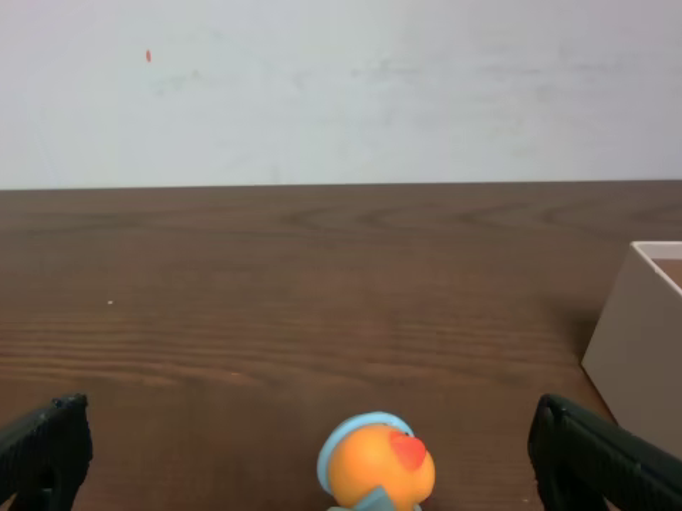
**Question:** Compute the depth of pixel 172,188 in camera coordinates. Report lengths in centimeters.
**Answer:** 60.0

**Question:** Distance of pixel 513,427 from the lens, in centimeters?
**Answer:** 29.6

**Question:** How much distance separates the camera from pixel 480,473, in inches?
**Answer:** 10.6

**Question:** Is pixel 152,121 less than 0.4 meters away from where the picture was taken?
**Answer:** No.

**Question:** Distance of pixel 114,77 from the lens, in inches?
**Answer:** 20.7

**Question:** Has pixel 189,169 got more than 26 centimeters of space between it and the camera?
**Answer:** Yes.

